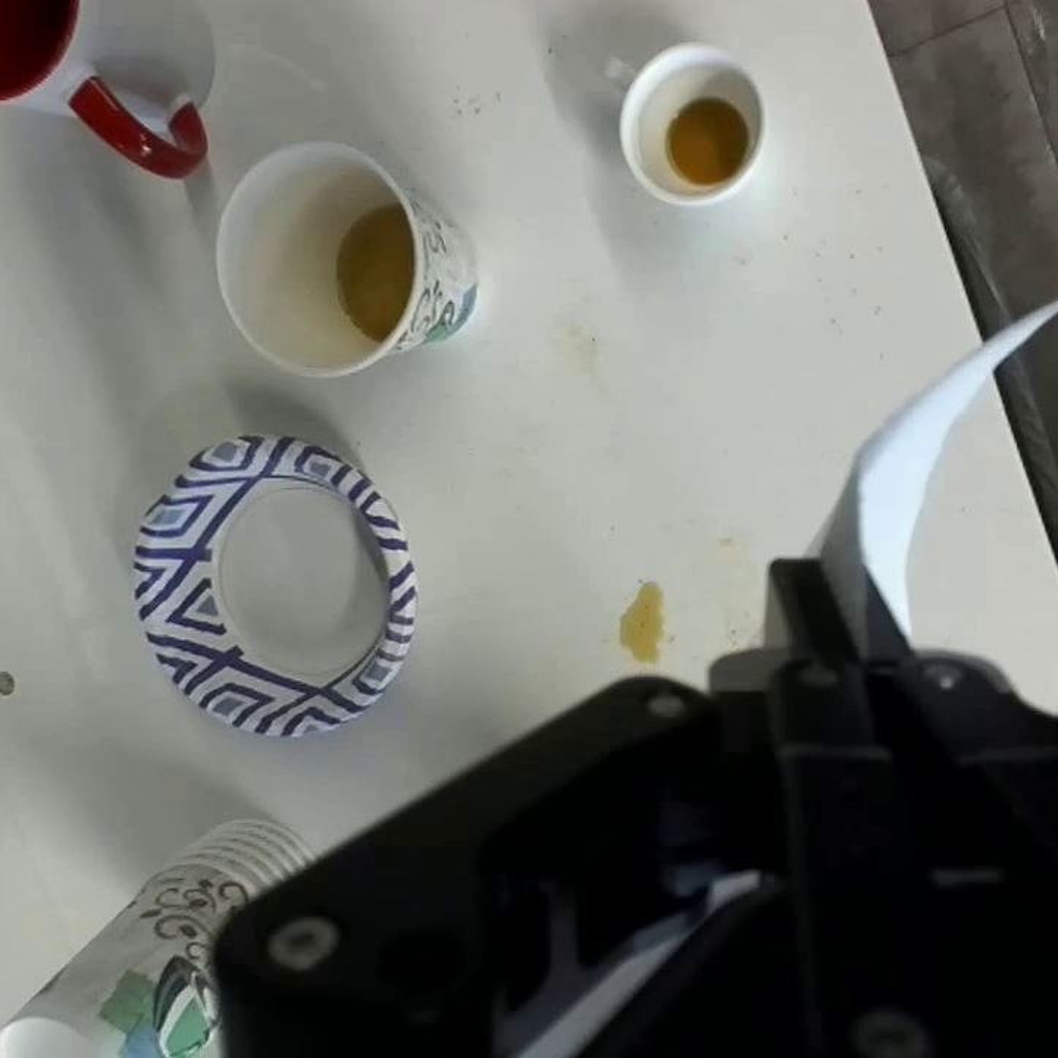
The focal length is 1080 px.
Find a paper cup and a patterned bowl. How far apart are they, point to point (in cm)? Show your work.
Paper cup: pixel (340, 265), depth ≈ 49.8 cm
Patterned bowl: pixel (274, 585), depth ≈ 56.1 cm
Offset across the image ≈ 15.9 cm
Depth offset = 56.1 − 49.8 = 6.3 cm
Total distance = √(offset across the image² + depth offset²) = √(15.9² + 6.3²) = 17.1 cm
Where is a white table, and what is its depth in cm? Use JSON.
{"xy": [551, 487], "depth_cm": 52.8}
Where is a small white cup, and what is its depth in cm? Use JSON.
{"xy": [694, 125], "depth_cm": 48.0}
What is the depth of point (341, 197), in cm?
46.0
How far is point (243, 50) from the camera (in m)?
0.522
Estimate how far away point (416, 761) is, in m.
0.569
